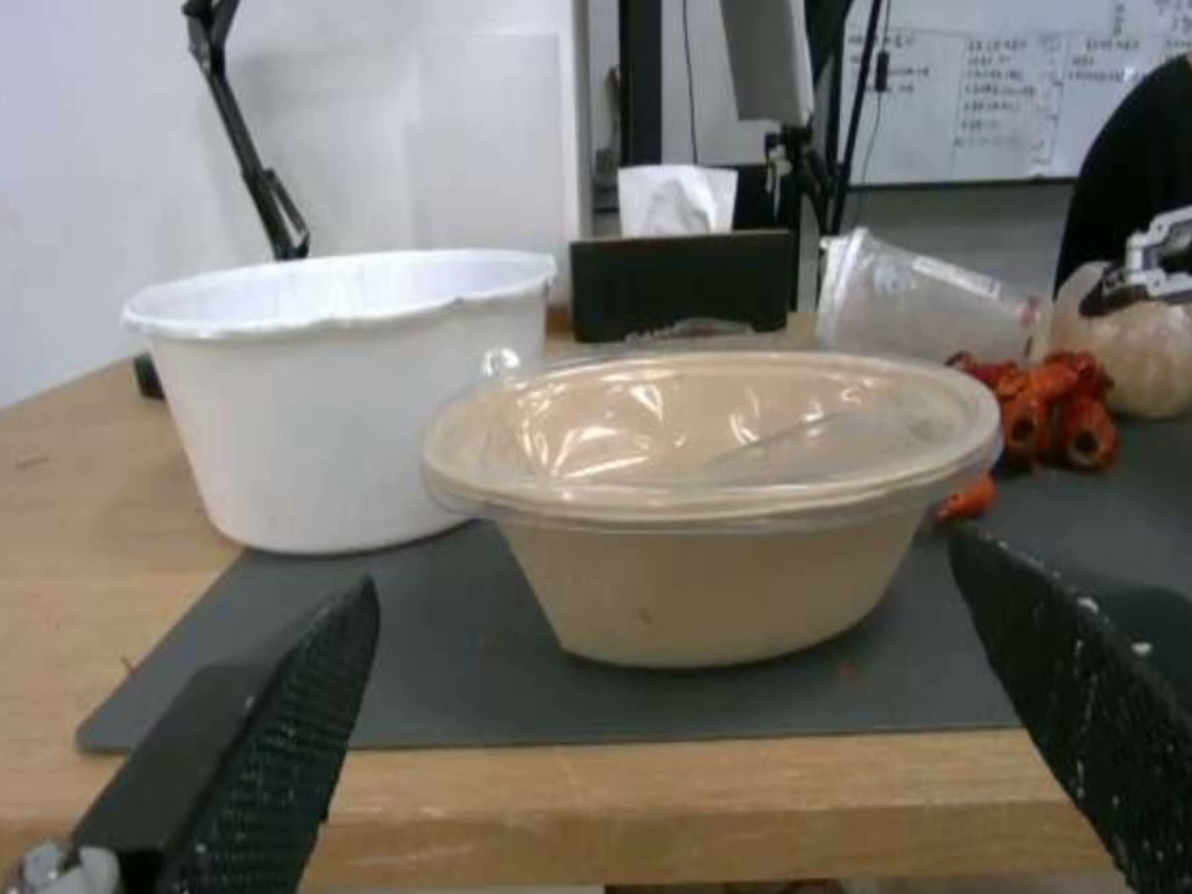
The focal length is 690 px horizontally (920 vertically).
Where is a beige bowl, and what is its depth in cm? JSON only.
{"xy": [710, 562], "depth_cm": 20.6}
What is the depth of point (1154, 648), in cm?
7.9
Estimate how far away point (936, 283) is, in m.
0.480
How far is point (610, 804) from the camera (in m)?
0.201
